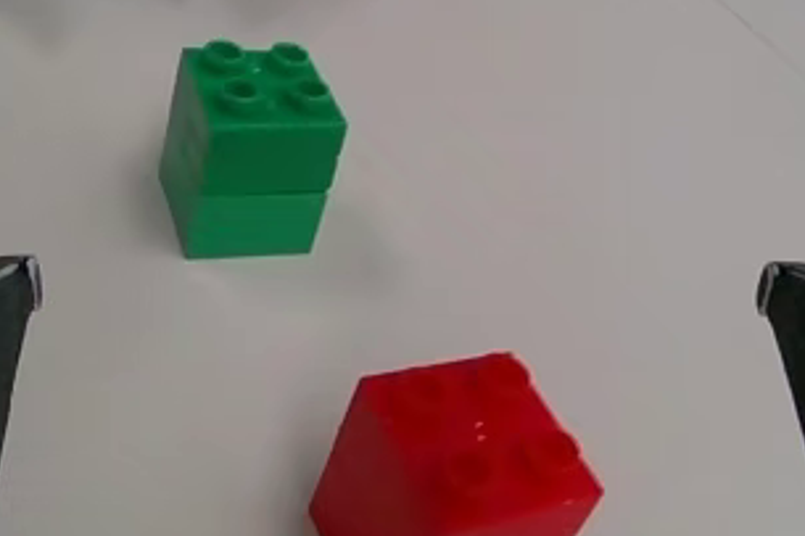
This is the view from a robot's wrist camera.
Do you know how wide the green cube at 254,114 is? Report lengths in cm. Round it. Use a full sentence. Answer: For the green cube at 254,114, the width is 4 cm.
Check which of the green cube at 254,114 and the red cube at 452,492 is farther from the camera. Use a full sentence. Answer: Of the green cube at 254,114 and the red cube at 452,492, the one farther from the camera is the green cube.
